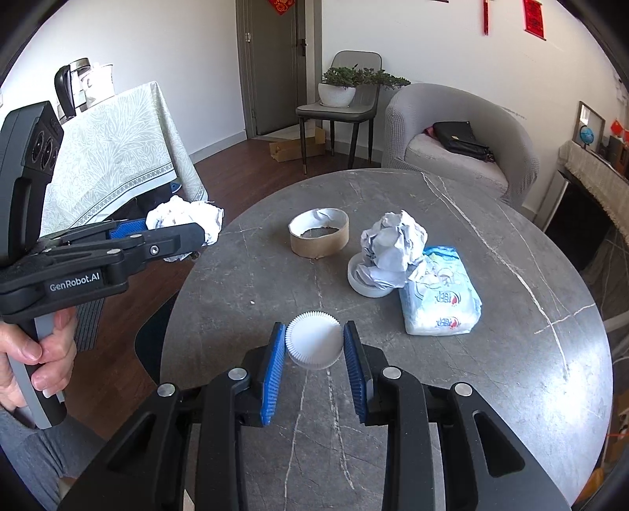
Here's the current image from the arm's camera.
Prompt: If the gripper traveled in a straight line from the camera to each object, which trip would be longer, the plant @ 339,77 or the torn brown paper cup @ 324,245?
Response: the plant

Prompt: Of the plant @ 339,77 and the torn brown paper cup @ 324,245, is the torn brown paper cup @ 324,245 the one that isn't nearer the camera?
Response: no

